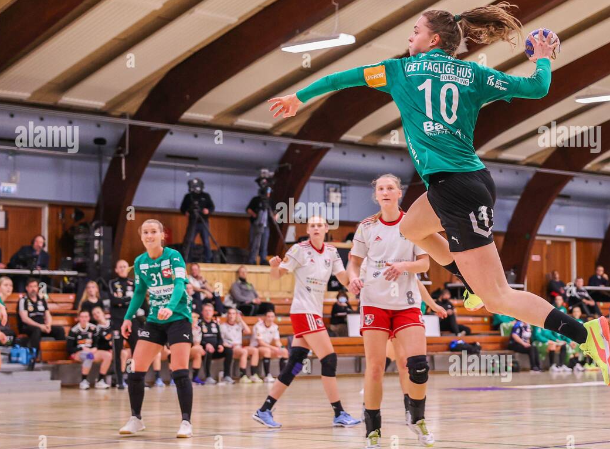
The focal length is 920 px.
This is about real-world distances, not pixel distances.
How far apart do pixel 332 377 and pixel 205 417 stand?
1.92 m

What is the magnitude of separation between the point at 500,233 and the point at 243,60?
45.7 feet

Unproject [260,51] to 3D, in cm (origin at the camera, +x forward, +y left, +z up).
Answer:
(1891, 90, 352)

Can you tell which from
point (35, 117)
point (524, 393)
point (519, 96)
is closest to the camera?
point (519, 96)

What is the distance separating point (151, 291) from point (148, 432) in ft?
4.20

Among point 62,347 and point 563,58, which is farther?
point 563,58

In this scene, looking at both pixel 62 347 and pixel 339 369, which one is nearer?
pixel 62 347

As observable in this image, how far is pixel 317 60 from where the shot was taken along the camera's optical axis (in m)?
20.9

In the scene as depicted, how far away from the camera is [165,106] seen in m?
20.9

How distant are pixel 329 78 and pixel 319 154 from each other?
1854 cm

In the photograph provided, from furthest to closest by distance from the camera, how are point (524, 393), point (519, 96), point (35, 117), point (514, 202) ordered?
point (514, 202), point (35, 117), point (524, 393), point (519, 96)

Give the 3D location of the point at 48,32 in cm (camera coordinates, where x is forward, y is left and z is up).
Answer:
(1804, 499, 373)

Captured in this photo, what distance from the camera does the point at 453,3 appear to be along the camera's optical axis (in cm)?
1925

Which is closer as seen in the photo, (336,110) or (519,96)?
(519,96)

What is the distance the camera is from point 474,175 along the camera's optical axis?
494 cm

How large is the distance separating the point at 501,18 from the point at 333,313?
54.8ft

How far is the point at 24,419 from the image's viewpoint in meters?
9.84

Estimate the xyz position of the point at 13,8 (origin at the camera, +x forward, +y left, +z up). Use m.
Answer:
(16.68, 5.24, 3.88)

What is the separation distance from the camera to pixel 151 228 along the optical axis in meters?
8.06

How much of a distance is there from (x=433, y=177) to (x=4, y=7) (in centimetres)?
1394

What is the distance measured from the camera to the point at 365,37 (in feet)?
67.3

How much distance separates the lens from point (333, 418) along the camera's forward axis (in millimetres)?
9504

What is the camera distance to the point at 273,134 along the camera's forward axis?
24.7 metres
